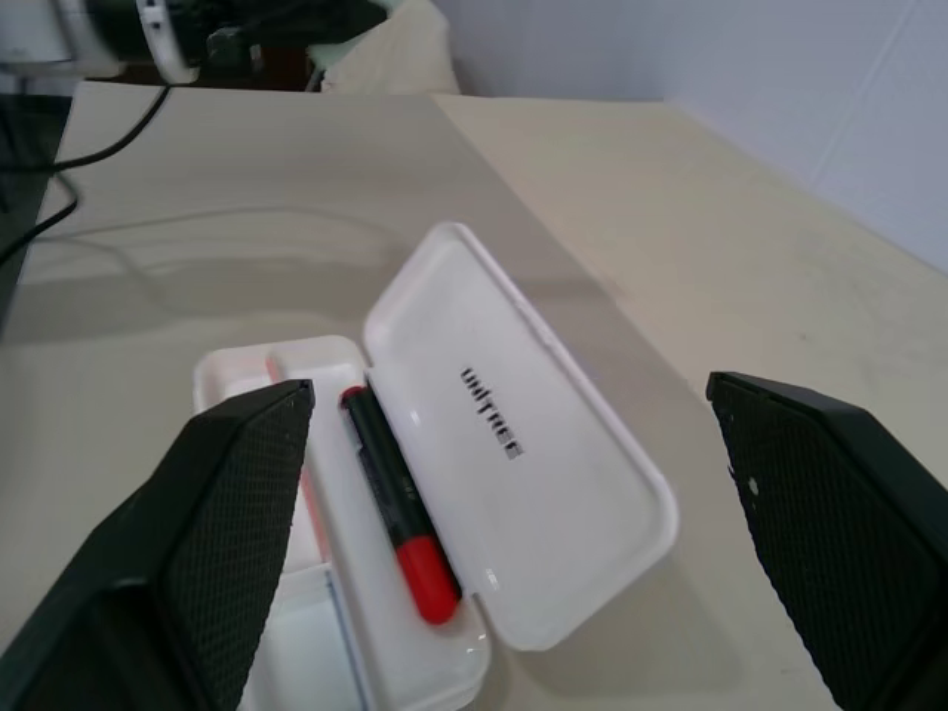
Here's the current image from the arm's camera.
Input: Give me the depth of the red marker.
A) 554 millimetres
B) 255 millimetres
Output: B)
Input: need width of the red marker
A) 79 millimetres
B) 29 millimetres
C) 18 millimetres
D) 48 millimetres
Output: C)
